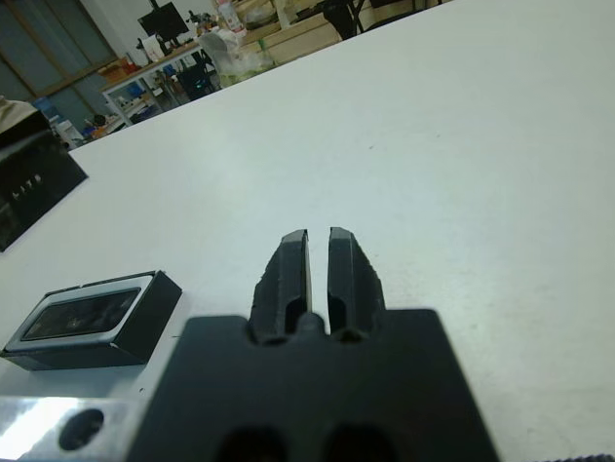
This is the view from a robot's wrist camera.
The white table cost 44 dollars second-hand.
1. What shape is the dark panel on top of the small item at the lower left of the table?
A rounded rectangle
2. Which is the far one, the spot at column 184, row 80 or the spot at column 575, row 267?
spot at column 184, row 80
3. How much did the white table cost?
44 dollars
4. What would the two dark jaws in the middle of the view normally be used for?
Gripping and picking things up
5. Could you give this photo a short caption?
A dark gripper hovers over a mostly bare white table in a cluttered room.
